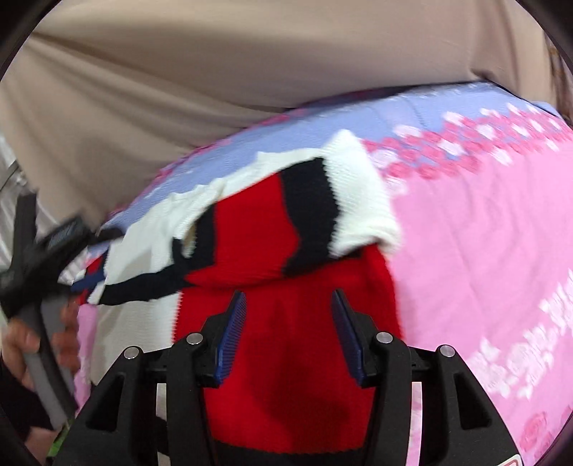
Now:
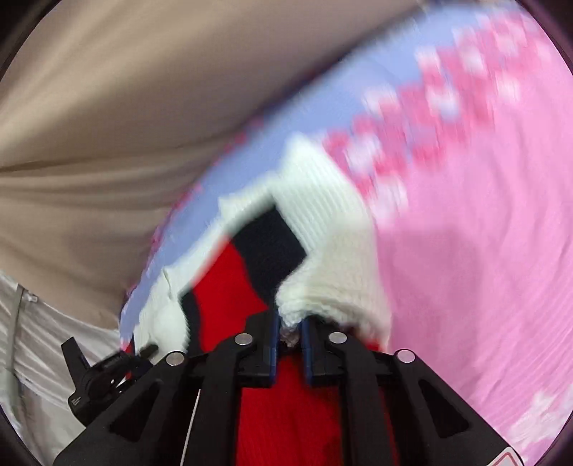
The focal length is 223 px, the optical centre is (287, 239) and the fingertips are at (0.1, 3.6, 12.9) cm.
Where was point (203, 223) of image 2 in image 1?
[232, 168]
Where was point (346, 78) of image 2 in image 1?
[388, 109]
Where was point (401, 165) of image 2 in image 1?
[407, 175]
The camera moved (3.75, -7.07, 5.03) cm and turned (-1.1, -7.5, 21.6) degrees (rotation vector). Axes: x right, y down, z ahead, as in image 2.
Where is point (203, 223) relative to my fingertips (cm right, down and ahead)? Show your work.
Same point in image 1: (232, 168)
Lens distortion: too large to triangulate
Depth by eye: about 31.9 cm
Right of the camera: about -12.7 cm
Down from the camera: about -2.4 cm
From the fingertips = (right, down, depth) - fingertips = (-12.7, -2.4, 31.9) - (0.1, 3.6, 12.9) = (-12.8, -6.0, 19.0) cm
Would closing now pinch that exact spot? no
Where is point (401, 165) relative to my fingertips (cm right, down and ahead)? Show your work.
Same point in image 1: (407, 175)
Lens distortion: too large to triangulate
Depth by eye: about 14.8 cm
Right of the camera: about 8.7 cm
Down from the camera: about -5.7 cm
From the fingertips = (right, down, depth) - fingertips = (8.7, -5.7, 14.8) - (0.1, 3.6, 12.9) = (8.6, -9.3, 1.9) cm
Would closing now pinch that exact spot? no
